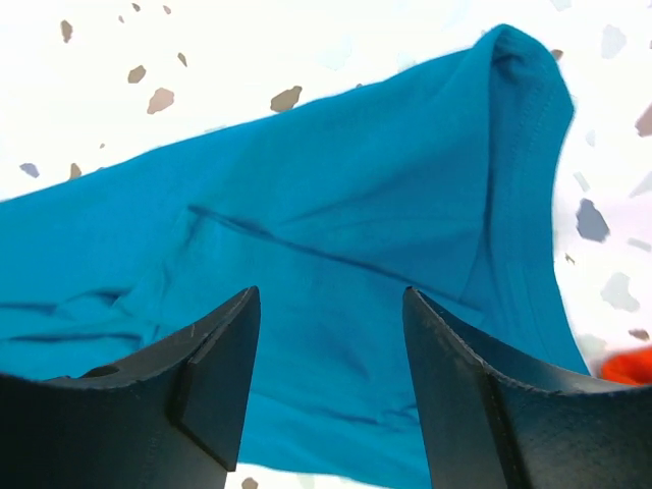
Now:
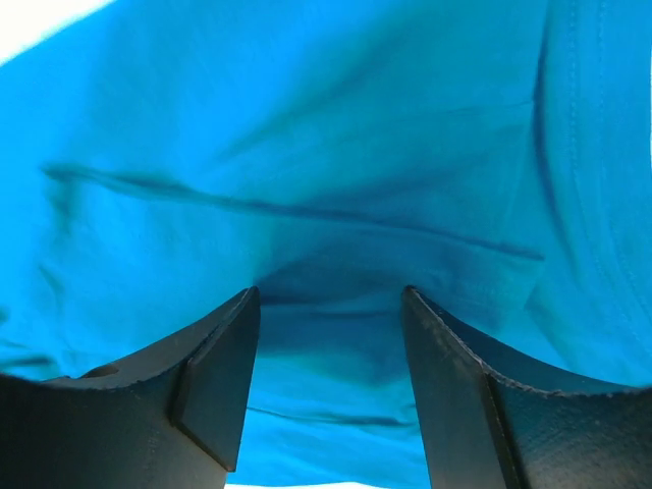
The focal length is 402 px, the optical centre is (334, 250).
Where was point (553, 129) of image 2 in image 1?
[495, 236]
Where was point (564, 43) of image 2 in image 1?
[503, 190]
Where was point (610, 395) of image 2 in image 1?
on the gripper
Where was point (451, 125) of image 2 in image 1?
[436, 224]
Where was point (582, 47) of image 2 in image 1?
[512, 194]
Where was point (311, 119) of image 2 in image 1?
[354, 206]
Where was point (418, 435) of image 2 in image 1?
[389, 438]
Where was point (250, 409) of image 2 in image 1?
[270, 397]
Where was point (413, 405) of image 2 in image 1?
[389, 412]
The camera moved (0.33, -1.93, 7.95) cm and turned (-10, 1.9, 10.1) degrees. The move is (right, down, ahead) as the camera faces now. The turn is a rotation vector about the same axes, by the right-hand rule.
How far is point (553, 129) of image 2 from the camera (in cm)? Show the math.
Same point in image 1: (495, 236)
Lens distortion: small
With the camera's turn undone = (495, 236) rotated by (10, -1.9, -10.1) degrees = (473, 138)
Shift in x = 473 - 553 = -80 px
Pixels from centre = 473 - 334 = 139 px
Depth = (focal length · move right - pixels from centre · move ahead) / shift = (402 · 0.33 - 139 · 7.95) / (-80) = (132.66 - 1105.05) / (-80) = -972.39 / (-80) = 12.2 cm
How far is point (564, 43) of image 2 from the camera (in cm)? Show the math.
Same point in image 1: (503, 190)
Lens distortion: small
With the camera's turn undone = (503, 190) rotated by (10, -1.9, -10.1) degrees = (476, 88)
Shift in x = 476 - 564 = -88 px
Pixels from centre = 476 - 334 = 142 px
Depth = (focal length · move right - pixels from centre · move ahead) / shift = (402 · 0.33 - 142 · 7.95) / (-88) = (132.66 - 1128.9) / (-88) = -996.24 / (-88) = 11.3 cm
